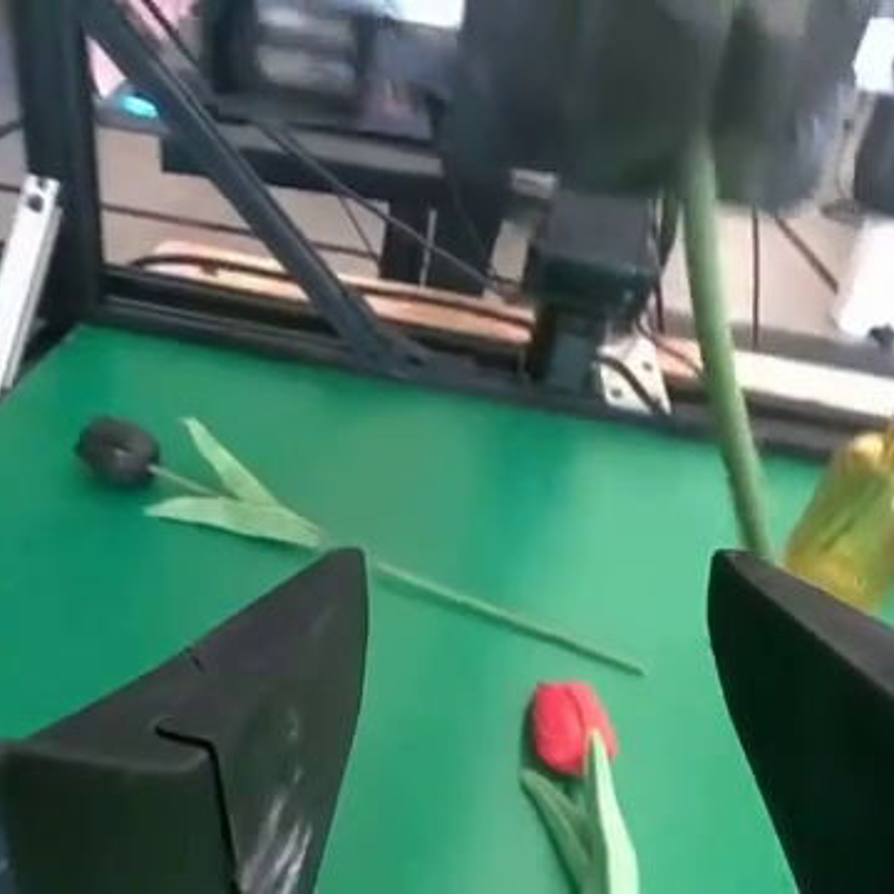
Question: If a vertical line is drawn on the image halfway between the thin green stem at (x=696, y=175) and the leaf at (x=239, y=480), is the leaf at (x=239, y=480) to its left or right?
Answer: left

Question: If this scene were split into depth-ordered layers for compositing, would the layer for the thin green stem at (x=696, y=175) sit below the layer for the leaf at (x=239, y=480)?
Answer: no

Question: If the items were listed from top to bottom as they appear in the image, would the thin green stem at (x=696, y=175) come after the leaf at (x=239, y=480)?
Answer: no

Question: If someone accidentally deleted half the image and the thin green stem at (x=696, y=175) survived, which half went, right or left?
Answer: left

